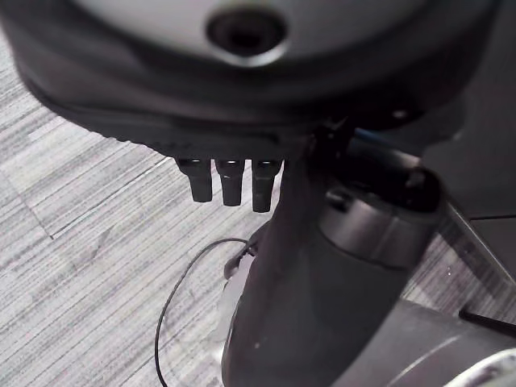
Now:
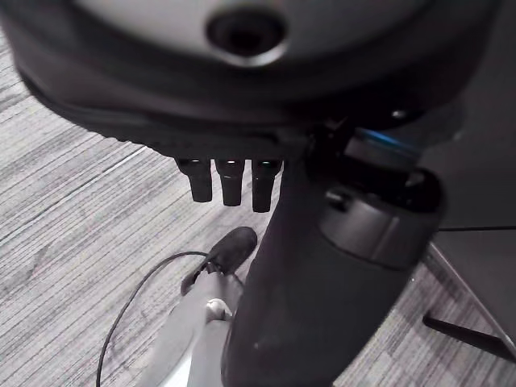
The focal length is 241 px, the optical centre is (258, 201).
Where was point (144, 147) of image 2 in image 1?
[46, 111]
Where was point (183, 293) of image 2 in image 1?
on the gripper
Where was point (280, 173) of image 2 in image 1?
on the gripper
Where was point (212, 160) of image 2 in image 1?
on the gripper
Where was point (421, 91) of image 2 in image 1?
on the gripper
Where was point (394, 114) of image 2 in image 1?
on the gripper
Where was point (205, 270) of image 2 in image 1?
on the gripper
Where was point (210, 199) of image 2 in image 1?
on the gripper
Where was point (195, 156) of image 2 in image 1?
on the gripper
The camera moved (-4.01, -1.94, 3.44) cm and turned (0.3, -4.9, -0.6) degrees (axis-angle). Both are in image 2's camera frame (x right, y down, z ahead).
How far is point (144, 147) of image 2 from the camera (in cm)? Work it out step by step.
Match in image 1: (46, 111)
Lens distortion: small
With the camera's turn undone = (46, 111) rotated by (-0.3, 4.9, 0.6) degrees = (81, 116)
Shift in x = 81 - 144 = -63 px
Pixels from centre = 81 - 258 = -177 px
Depth = (focal length * move right - pixels from centre * move ahead) / shift = (241 * (-4.01) - (-177) * 3.44) / (-63) = (-966.41 - (-608.88)) / (-63) = -357.53 / (-63) = 5.7 cm
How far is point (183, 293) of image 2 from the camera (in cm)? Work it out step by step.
Match in image 1: it moves with the camera, so can't triangulate
Depth ~ 6.5 cm
